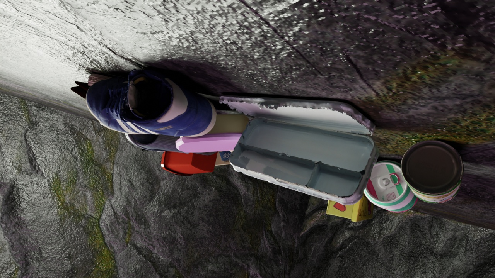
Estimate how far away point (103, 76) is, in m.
0.589
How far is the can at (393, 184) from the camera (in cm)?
69.6
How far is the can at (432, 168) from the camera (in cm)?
46.4
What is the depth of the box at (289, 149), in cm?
46.6
